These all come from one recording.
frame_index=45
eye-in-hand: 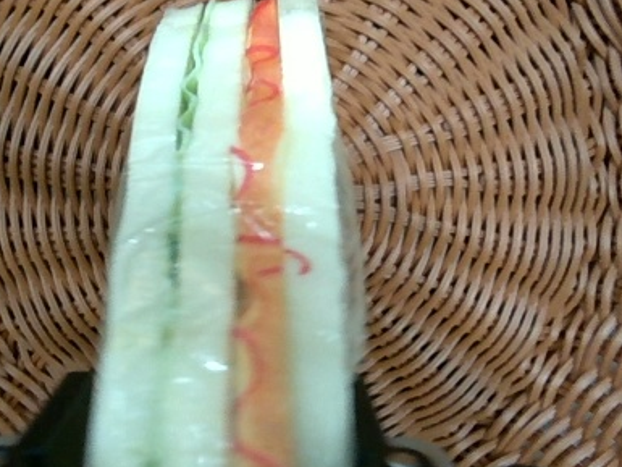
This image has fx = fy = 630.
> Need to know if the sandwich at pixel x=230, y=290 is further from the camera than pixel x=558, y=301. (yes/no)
No.
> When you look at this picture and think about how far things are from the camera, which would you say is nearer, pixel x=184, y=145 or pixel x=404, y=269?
Pixel x=184, y=145.
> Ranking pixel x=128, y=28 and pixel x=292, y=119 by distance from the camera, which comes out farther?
Pixel x=128, y=28.
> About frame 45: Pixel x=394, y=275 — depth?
0.215 meters.
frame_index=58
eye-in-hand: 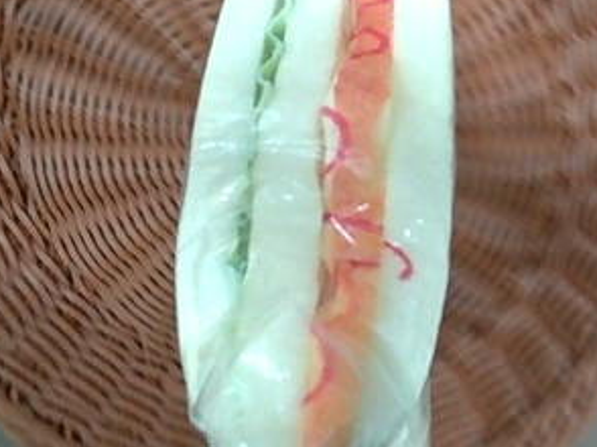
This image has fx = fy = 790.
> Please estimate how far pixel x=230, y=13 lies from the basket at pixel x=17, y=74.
0.172 meters.
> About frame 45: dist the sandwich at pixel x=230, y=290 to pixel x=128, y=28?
0.113 meters.
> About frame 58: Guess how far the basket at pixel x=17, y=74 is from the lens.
0.314 meters.
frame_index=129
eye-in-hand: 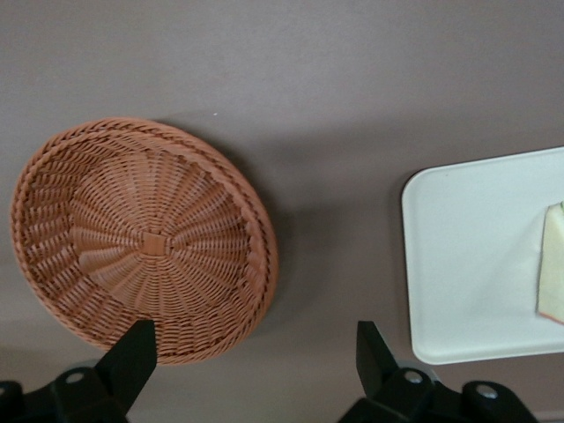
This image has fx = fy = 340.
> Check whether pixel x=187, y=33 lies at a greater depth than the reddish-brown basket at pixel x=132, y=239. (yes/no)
No.
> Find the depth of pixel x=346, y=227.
0.401 meters.
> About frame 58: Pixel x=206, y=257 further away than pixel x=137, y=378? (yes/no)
No.
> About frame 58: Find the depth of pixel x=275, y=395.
0.130 meters.
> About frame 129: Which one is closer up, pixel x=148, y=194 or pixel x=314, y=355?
Pixel x=148, y=194.
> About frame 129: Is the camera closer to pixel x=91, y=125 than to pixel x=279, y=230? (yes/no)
Yes.
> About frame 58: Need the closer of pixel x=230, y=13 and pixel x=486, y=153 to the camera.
Pixel x=230, y=13.
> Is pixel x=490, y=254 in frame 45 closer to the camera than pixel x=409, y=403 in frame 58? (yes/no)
No.
